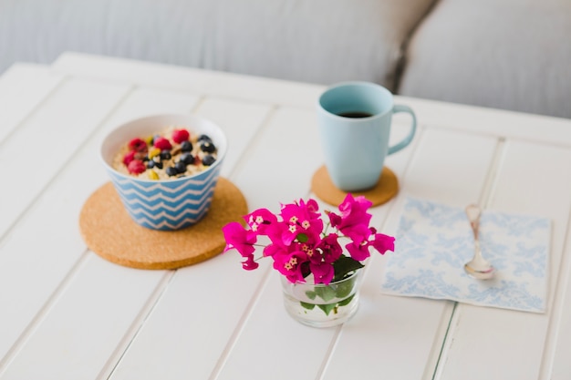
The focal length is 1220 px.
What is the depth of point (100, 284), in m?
1.28
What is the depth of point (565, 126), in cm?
150.8
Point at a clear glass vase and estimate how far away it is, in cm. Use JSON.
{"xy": [322, 301], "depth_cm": 120.5}
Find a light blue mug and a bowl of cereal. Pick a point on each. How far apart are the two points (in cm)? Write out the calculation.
Light blue mug: pixel (358, 132), depth ≈ 135.0 cm
Bowl of cereal: pixel (165, 168), depth ≈ 133.3 cm
Offset in the image plane ≈ 21.6 cm
Depth offset = 135.0 - 133.3 = 1.7 cm
Total distance = √(offset in the image plane² + depth offset²) = √(21.6² + 1.7²) = 21.7 cm
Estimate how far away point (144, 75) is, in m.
1.66
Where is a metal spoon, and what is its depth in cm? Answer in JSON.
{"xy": [477, 260], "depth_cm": 128.6}
